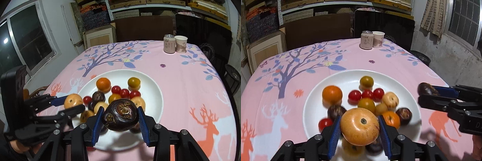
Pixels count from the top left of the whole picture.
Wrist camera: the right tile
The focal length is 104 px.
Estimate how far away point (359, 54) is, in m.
0.458
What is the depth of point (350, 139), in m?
0.095
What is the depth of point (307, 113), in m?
0.191
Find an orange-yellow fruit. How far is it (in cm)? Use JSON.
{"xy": [360, 129], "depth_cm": 9.6}
